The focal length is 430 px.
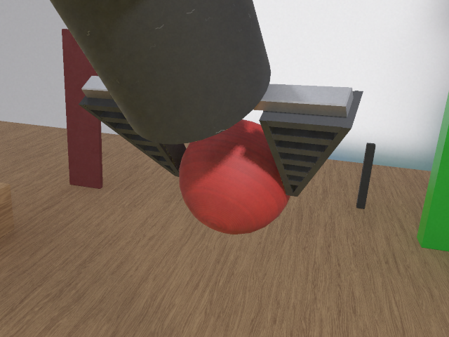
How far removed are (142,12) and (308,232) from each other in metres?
2.563

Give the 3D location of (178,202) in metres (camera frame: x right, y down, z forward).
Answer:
(-0.306, 0.227, 2.897)

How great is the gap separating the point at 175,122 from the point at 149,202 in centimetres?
277.3

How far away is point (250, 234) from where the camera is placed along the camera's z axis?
2509 millimetres

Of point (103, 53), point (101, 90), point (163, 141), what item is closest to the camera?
point (103, 53)

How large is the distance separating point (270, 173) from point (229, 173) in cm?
1.9

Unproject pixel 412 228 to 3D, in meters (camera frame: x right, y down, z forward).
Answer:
(1.183, 0.377, 2.730)

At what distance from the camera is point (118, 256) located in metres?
2.188

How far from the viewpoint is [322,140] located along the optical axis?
0.513 ft

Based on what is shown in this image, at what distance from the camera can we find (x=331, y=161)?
403.9cm

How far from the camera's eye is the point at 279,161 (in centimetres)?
17.9

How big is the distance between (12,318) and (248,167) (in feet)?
5.972

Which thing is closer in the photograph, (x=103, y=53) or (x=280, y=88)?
(x=103, y=53)

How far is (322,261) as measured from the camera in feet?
7.434

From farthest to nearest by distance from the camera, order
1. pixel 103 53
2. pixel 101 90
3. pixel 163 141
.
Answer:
pixel 101 90 → pixel 163 141 → pixel 103 53

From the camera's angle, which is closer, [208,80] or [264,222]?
[208,80]

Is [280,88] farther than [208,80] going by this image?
Yes

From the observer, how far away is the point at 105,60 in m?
0.132

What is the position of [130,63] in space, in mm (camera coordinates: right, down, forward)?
(-28, -31, 129)

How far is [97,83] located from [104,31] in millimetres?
79

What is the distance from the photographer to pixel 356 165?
13.060 ft

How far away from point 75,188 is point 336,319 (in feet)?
6.535

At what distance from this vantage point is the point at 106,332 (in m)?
1.653
